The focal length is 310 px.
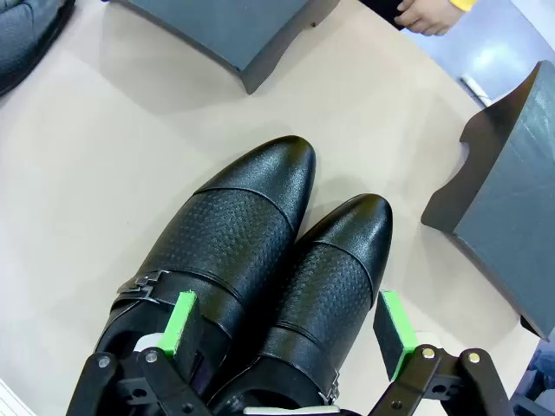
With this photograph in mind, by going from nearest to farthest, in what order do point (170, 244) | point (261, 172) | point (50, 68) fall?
point (170, 244) → point (261, 172) → point (50, 68)

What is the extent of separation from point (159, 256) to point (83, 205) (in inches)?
4.38

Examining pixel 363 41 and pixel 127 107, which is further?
pixel 363 41

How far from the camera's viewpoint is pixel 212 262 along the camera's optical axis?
186 mm

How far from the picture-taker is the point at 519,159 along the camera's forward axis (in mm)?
225

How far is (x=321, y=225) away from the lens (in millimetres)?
240

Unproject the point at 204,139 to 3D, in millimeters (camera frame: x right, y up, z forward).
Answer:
(-65, 65, 265)

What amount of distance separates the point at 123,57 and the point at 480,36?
69.84 inches

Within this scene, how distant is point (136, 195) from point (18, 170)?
138 mm

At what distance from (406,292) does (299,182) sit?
0.151 meters

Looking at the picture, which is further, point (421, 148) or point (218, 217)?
point (421, 148)

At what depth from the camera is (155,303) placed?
164mm

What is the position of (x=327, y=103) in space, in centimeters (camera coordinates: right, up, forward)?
(4.8, 10.7, 28.9)

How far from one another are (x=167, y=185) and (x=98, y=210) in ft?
0.218

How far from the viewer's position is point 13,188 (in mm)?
227

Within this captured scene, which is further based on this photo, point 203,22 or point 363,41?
point 363,41

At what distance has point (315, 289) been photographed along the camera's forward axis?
0.200 metres

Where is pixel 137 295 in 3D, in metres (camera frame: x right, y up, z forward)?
(-0.083, -0.048, 0.169)

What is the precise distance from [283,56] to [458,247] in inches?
10.43

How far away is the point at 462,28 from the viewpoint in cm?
122.3

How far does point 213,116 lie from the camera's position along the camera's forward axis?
269 millimetres

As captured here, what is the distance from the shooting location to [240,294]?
18.2 cm

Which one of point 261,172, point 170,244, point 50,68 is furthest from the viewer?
point 50,68
